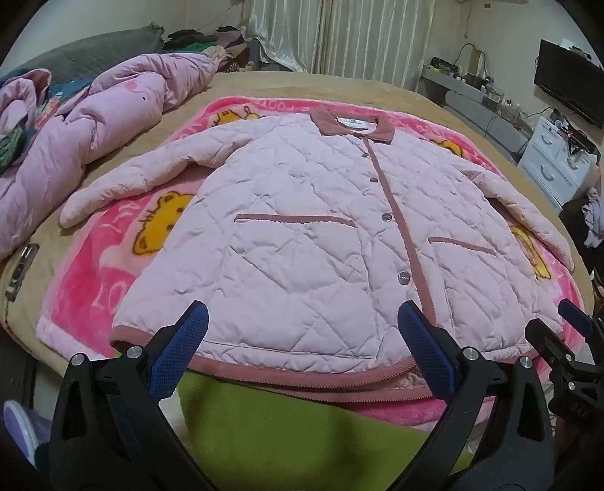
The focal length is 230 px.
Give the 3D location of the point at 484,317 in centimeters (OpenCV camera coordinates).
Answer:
(20.2, 8.5, 18.7)

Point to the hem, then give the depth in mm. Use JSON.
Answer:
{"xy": [300, 377], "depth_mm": 156}

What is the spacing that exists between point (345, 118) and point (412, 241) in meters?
0.493

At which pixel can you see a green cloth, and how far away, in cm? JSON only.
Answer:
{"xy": [295, 427], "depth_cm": 13.2}

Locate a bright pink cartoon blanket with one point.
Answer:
[94,287]

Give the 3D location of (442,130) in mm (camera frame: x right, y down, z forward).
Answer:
(529, -413, 688)

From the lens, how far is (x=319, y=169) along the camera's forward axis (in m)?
0.383

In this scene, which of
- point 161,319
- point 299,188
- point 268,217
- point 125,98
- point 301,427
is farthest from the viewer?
point 125,98

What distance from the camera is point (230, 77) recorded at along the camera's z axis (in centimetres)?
123.9

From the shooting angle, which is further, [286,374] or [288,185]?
[288,185]

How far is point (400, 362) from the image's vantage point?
0.557 ft

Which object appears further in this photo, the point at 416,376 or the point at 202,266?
the point at 202,266

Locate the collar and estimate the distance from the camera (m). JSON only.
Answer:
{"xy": [353, 123], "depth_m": 0.583}

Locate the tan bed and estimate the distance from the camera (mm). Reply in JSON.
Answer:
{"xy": [340, 87], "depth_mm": 1086}

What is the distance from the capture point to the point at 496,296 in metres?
0.209

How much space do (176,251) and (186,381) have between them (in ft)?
0.483

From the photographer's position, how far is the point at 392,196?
1.123ft

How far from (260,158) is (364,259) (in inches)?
10.85

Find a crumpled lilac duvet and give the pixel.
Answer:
[94, 121]

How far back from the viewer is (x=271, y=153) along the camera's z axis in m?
0.423

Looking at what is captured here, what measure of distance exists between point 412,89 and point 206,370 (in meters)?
3.296

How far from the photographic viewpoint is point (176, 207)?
1.125ft

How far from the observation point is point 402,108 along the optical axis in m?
0.896
